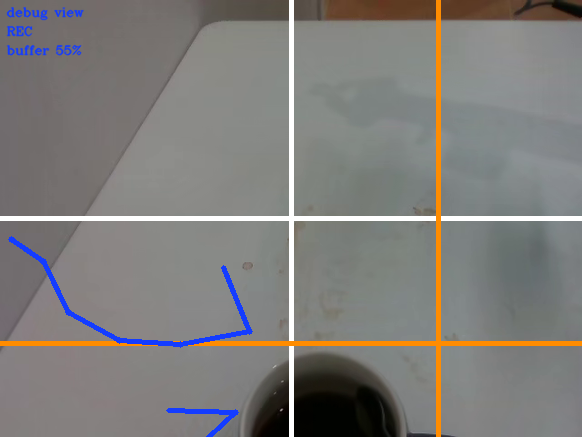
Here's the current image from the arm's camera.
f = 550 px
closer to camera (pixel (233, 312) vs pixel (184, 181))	pixel (233, 312)
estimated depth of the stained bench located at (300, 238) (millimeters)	463
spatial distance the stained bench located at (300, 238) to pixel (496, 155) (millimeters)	200
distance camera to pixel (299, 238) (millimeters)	462
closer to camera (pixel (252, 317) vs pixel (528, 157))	pixel (252, 317)
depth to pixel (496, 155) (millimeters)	509
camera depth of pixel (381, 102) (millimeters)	581
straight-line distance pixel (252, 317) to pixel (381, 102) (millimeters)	287
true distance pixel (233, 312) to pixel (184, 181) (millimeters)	162
